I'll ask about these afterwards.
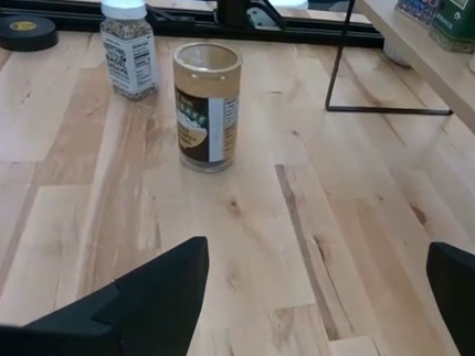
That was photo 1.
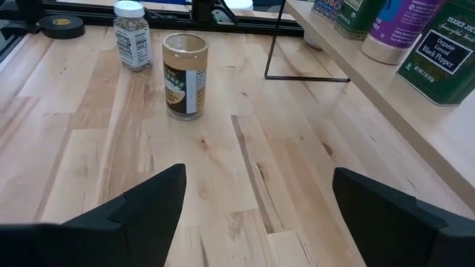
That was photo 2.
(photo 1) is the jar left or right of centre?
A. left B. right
A
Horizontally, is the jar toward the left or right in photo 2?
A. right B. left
B
